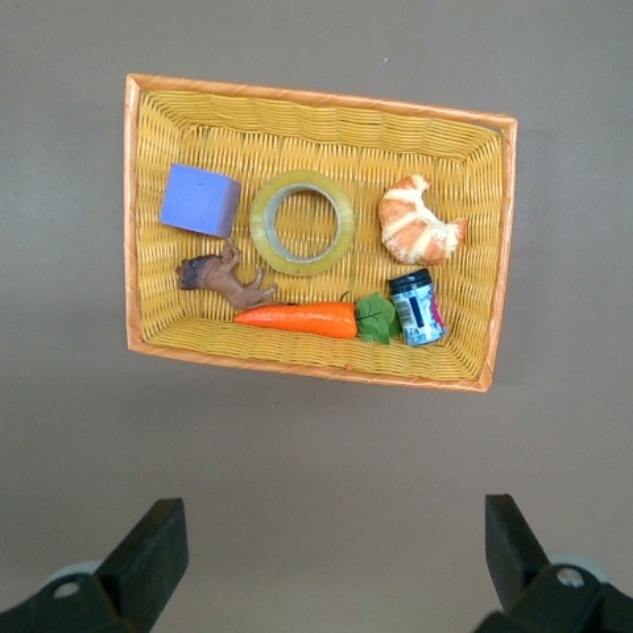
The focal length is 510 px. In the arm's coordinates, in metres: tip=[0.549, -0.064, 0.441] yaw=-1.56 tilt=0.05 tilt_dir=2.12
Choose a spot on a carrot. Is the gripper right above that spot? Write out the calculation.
Carrot: pixel (331, 317)
Where the gripper would land: (371, 322)
Offset right in the image ≈ -0.044 m
Offset up in the image ≈ 0.005 m
Image right, in the arm's axes = (cos(yaw), sin(yaw)) = (cos(-1.56), sin(-1.56)) = (0.011, -1.000)
Image up, in the arm's axes = (-sin(yaw), cos(yaw)) = (1.000, 0.011)
Move = offset right × image right + offset up × image up = -0.044 × (0.011, -1.000) + 0.005 × (1.000, 0.011) = (0.005, 0.044) m
Goal = tip + move = (0.549, -0.064) + (0.005, 0.044) = (0.554, -0.020) m
Length of the move = √(0.005² + 0.044²) = 0.044 m
Lined up (within 0.02 m)? 0.044 ≥ 0.02, so no
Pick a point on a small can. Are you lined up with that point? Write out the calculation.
Small can: pixel (413, 290)
Where the gripper would land: (371, 322)
Offset right in the image ≈ 0.045 m
Offset up in the image ≈ 0.035 m
Image right, in the arm's axes = (cos(yaw), sin(yaw)) = (cos(-1.56), sin(-1.56)) = (0.011, -1.000)
Image up, in the arm's axes = (-sin(yaw), cos(yaw)) = (1.000, 0.011)
Move = offset right × image right + offset up × image up = 0.045 × (0.011, -1.000) + 0.035 × (1.000, 0.011) = (0.035, -0.045) m
Goal = tip + move = (0.549, -0.064) + (0.035, -0.045) = (0.584, -0.109) m
Length of the move = √(0.035² + (-0.045)²) = 0.057 m
Lined up (within 0.02 m)? 0.057 ≥ 0.02, so no
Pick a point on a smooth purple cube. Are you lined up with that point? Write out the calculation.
Smooth purple cube: pixel (202, 198)
Where the gripper would land: (371, 322)
Offset right in the image ≈ -0.170 m
Offset up in the image ≈ 0.133 m
Image right, in the arm's axes = (cos(yaw), sin(yaw)) = (cos(-1.56), sin(-1.56)) = (0.011, -1.000)
Image up, in the arm's axes = (-sin(yaw), cos(yaw)) = (1.000, 0.011)
Move = offset right × image right + offset up × image up = -0.170 × (0.011, -1.000) + 0.133 × (1.000, 0.011) = (0.131, 0.171) m
Goal = tip + move = (0.549, -0.064) + (0.131, 0.171) = (0.680, 0.107) m
Length of the move = √(0.131² + 0.171²) = 0.215 m
Lined up (within 0.02 m)? 0.215 ≥ 0.02, so no
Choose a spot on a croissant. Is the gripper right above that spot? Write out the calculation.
Croissant: pixel (416, 238)
Where the gripper would land: (371, 322)
Offset right in the image ≈ 0.048 m
Offset up in the image ≈ 0.090 m
Image right, in the arm's axes = (cos(yaw), sin(yaw)) = (cos(-1.56), sin(-1.56)) = (0.011, -1.000)
Image up, in the arm's axes = (-sin(yaw), cos(yaw)) = (1.000, 0.011)
Move = offset right × image right + offset up × image up = 0.048 × (0.011, -1.000) + 0.090 × (1.000, 0.011) = (0.091, -0.047) m
Goal = tip + move = (0.549, -0.064) + (0.091, -0.047) = (0.640, -0.111) m
Length of the move = √(0.091² + (-0.047)²) = 0.102 m
Lined up (within 0.02 m)? 0.102 ≥ 0.02, so no
